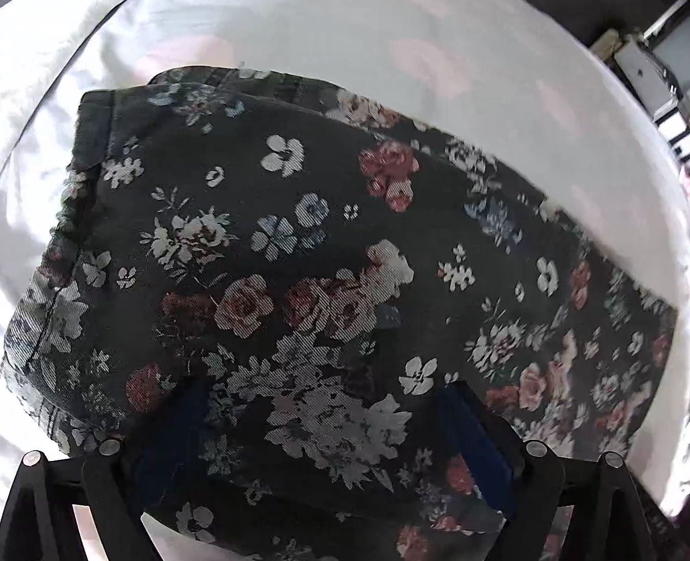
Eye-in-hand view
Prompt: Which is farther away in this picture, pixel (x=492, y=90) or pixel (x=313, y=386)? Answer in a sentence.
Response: Pixel (x=492, y=90) is farther.

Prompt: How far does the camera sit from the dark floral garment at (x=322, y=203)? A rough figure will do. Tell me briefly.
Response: Around 11 centimeters.

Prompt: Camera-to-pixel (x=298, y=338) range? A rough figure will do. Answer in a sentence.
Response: The depth is 11 centimeters.

